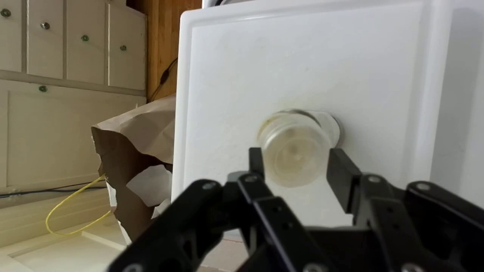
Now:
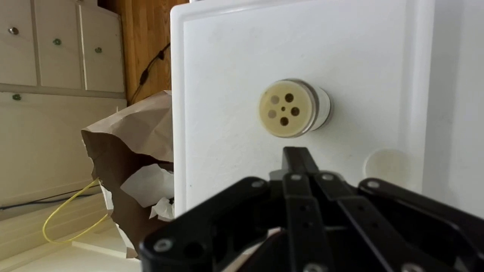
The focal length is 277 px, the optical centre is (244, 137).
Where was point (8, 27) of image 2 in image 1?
[40, 22]
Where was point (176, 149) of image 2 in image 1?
[176, 155]
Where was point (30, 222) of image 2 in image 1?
[44, 209]
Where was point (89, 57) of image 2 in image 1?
[114, 55]
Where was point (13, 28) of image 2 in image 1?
[44, 23]
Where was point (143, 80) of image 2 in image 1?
[163, 80]
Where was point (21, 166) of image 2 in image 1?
[41, 155]
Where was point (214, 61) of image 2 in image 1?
[219, 68]
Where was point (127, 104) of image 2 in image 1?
[145, 102]
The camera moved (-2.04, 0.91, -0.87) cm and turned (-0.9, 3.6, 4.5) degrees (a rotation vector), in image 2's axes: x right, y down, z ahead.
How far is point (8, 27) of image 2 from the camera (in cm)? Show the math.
In image 1: (40, 22)
Lens distortion: small
Corrected for the turn = (40, 22) rotated by (0.9, -3.6, -4.5) degrees = (1, 29)
Shift in x = 1 - 8 = -7 px, too small to triangulate
Depth ≈ 119.6 cm
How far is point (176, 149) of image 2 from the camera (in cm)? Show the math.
In image 1: (176, 155)
Lens distortion: small
Corrected for the turn = (176, 155) rotated by (0.9, -3.6, -4.5) degrees = (159, 157)
Shift in x = 159 - 176 = -17 px
Pixels from centre = 159 - 244 = -85 px
Depth = (focal length · move right - pixels from centre · move ahead) / shift = (277 · (-2.04) - (-85) · (-0.87)) / (-17) = (-565.08 - 73.95) / (-17) = -639.03 / (-17) = 37.6 cm
